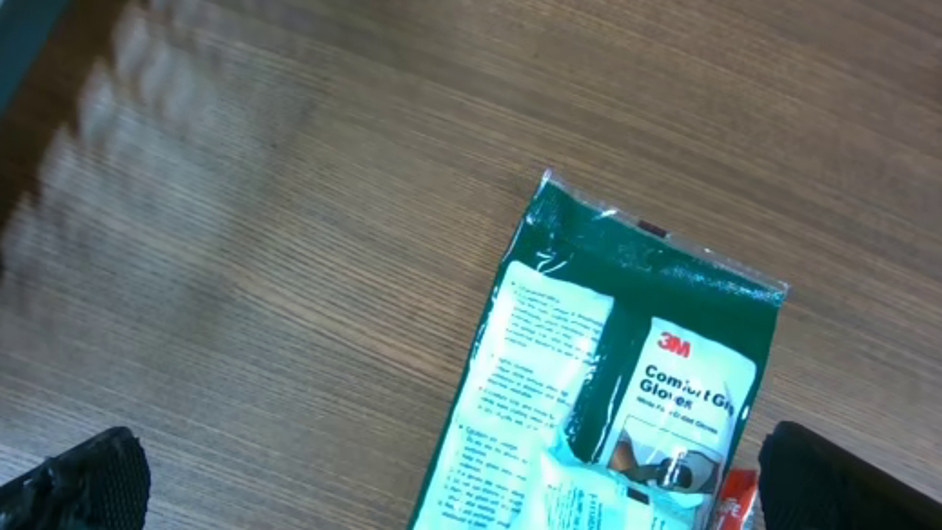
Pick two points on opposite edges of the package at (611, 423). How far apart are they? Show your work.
Real span ~ 12.7 cm
Edges: (466, 372), (728, 464)
Span in the image = sqrt((728 - 466)**2 + (464 - 372)**2) = 278 px
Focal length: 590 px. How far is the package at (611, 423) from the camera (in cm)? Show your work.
Distance = focal length * real span / span in the image = 590 * 12.7 / 278 = 27.0 cm
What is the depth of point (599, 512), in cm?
22.6
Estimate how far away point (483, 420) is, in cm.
25.6
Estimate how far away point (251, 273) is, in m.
0.276
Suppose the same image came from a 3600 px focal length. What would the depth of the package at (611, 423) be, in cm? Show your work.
Distance = focal length * real span / span in the image = 3600 * 12.7 / 278 = 164.5 cm
